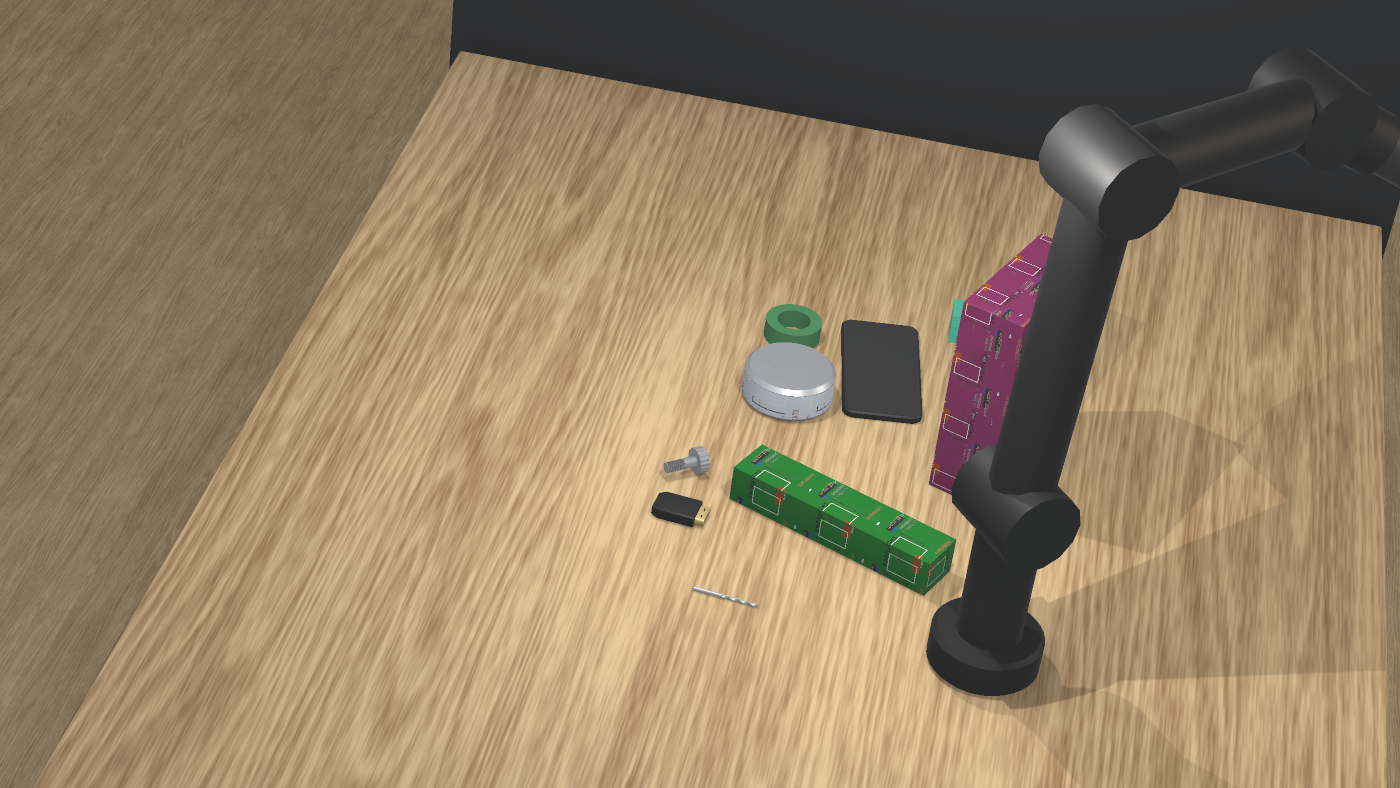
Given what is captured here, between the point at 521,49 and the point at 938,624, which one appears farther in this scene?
the point at 521,49

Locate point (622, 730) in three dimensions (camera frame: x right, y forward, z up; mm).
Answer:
(-61, 2199, -265)

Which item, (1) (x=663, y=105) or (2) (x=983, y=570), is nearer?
(2) (x=983, y=570)

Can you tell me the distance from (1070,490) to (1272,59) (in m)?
0.467

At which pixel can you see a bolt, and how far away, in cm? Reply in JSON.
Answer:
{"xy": [692, 461], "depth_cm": 247.2}

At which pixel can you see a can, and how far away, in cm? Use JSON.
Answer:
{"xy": [788, 381], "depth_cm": 255.4}

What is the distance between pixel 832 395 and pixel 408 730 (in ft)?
1.955

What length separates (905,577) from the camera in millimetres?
2378

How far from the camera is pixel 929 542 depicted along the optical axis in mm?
2378

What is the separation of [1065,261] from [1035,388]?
0.369 feet

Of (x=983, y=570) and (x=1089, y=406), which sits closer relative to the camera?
(x=983, y=570)

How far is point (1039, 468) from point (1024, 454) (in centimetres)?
1.7

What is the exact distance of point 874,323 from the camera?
2697 millimetres

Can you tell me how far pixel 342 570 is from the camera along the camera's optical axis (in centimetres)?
232.2

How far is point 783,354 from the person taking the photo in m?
2.589

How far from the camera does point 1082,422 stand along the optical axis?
2612mm

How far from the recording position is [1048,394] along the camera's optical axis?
2129 millimetres

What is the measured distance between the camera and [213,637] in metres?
2.237

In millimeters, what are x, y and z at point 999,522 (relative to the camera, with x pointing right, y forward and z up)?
(234, 2183, -101)
